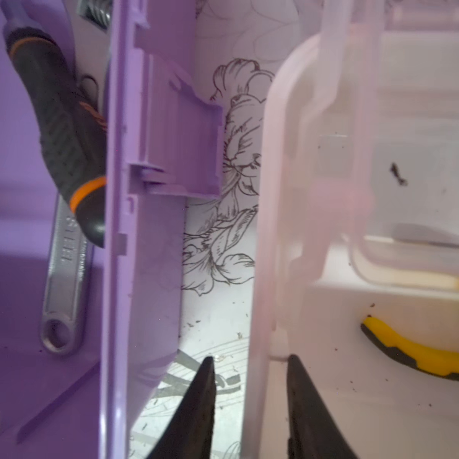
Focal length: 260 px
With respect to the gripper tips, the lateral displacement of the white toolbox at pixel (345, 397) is 2 inches right.
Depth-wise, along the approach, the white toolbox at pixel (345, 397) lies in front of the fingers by 1 inch.
